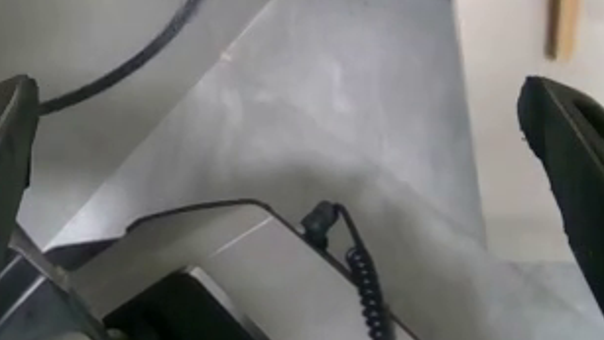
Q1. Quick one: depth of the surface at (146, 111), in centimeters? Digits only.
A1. 96.8

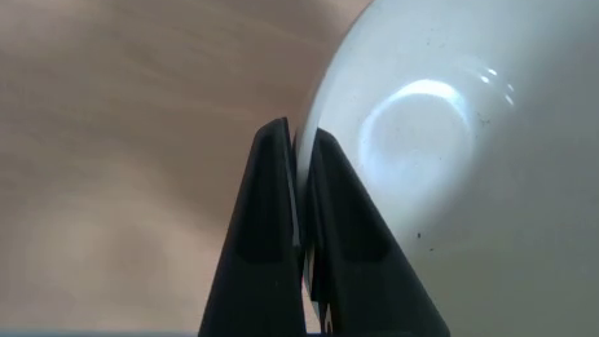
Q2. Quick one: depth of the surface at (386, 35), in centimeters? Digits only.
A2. 14.2

